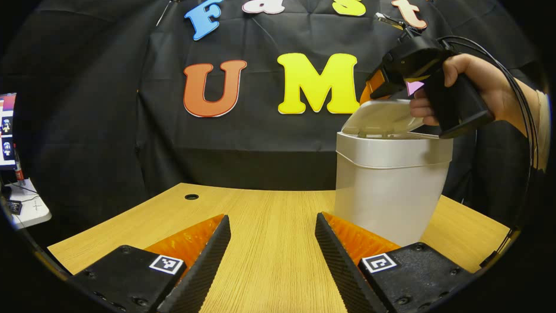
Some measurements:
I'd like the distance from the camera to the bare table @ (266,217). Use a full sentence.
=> The range from the camera to the bare table @ (266,217) is 49.7 cm.
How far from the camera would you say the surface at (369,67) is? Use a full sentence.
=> The camera is separated from the surface at (369,67) by 68.7 cm.
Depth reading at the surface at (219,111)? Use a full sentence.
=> The distance between the lens and the surface at (219,111) is 71.4 cm.
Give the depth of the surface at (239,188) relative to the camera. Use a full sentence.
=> The z-distance from the camera to the surface at (239,188) is 75.4 cm.
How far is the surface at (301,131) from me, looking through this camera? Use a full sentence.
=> Looking through the camera, the surface at (301,131) is about 72.6 cm away.
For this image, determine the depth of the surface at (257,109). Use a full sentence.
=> The estimated depth of the surface at (257,109) from the camera is 72.1 cm.
